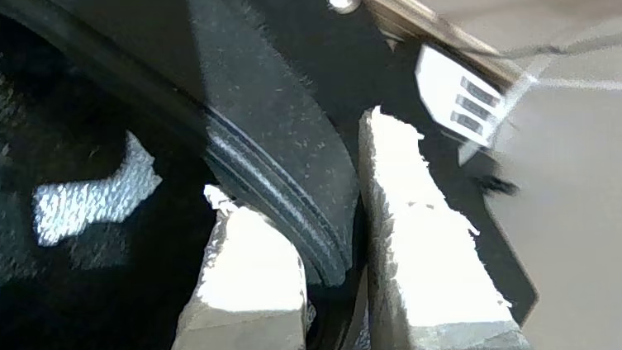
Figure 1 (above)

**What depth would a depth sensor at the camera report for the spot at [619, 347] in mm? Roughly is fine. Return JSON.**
{"answer_mm": 617}

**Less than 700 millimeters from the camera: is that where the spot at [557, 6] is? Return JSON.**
{"answer": true}

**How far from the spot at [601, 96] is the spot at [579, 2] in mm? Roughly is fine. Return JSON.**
{"answer_mm": 294}

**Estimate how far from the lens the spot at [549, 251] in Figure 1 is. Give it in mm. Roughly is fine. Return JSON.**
{"answer_mm": 701}

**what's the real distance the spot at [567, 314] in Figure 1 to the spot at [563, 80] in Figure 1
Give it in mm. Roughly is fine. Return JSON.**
{"answer_mm": 283}

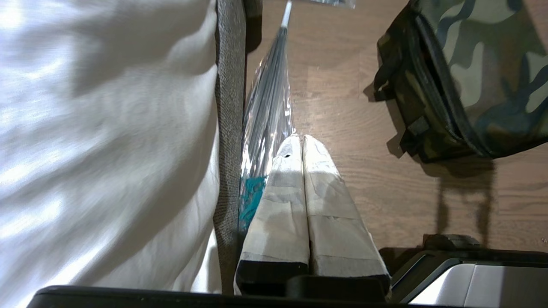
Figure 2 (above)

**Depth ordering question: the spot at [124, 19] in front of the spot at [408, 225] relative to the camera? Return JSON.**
{"answer": true}

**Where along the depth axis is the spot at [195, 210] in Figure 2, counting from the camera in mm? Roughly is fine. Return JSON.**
{"answer_mm": 230}

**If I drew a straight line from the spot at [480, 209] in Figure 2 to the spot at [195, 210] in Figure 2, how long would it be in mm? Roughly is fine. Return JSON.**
{"answer_mm": 651}

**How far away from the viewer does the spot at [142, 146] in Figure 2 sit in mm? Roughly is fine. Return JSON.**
{"answer_mm": 139}

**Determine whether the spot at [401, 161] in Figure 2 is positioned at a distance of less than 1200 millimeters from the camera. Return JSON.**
{"answer": true}

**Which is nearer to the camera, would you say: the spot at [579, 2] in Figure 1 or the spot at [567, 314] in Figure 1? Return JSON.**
{"answer": "spot at [579, 2] in Figure 1"}

